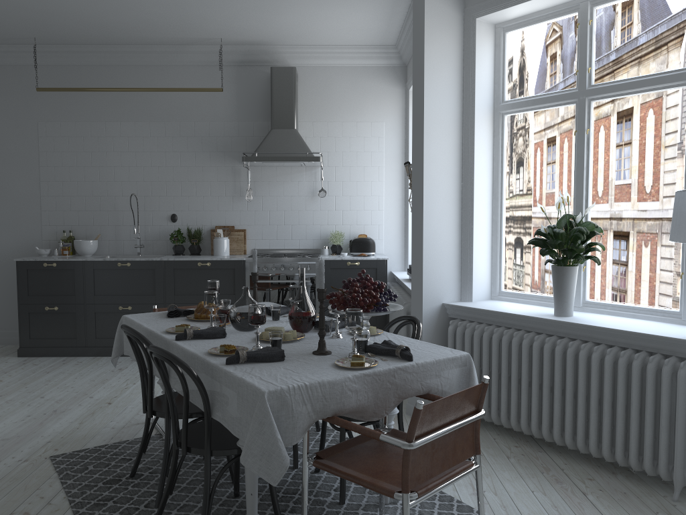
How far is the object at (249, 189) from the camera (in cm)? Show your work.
Opposite edges: (249, 169), (249, 201)
Real span ≈ 36.1 cm
Span in pixels = 201 − 169 = 32 px
Focal length ≈ 590 px
Depth = focal length × real span ÷ span in pixels = 590 × 36.1 ÷ 32 = 665.6 cm
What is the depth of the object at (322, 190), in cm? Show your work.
Opposite edges: (322, 167), (322, 198)
Real span ≈ 34.7 cm
Span in pixels = 198 − 167 = 31 px
Depth = focal length × real span ÷ span in pixels = 590 × 34.7 ÷ 31 = 660.4 cm
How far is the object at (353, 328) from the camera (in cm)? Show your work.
Opposite edges: (350, 308), (350, 357)
Real span ≈ 21.9 cm
Span in pixels = 357 − 308 = 49 px
Depth = focal length × real span ÷ span in pixels = 590 × 21.9 ÷ 49 = 263.7 cm
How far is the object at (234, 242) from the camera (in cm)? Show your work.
Opposite edges: (210, 240), (246, 240)
Real span ≈ 40.4 cm
Span in pixels = 246 − 210 = 36 px
Depth = focal length × real span ÷ span in pixels = 590 × 40.4 ÷ 36 = 662.1 cm
